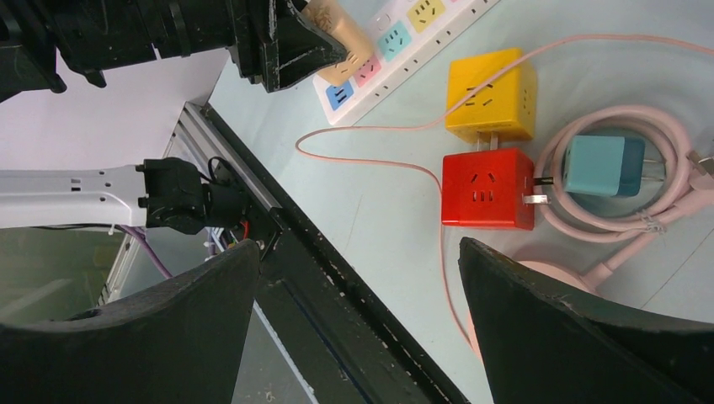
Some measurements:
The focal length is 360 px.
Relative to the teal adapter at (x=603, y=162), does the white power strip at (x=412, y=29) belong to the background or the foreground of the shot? the background
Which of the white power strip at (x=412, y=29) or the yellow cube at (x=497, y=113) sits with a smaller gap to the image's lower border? the yellow cube
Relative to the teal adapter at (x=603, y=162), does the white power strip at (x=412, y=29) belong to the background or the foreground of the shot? the background
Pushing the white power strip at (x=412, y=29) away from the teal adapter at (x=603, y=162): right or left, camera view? left
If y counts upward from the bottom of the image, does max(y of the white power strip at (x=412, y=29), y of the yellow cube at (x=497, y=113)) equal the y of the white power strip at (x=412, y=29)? yes
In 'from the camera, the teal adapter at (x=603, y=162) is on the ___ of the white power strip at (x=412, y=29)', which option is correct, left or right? right
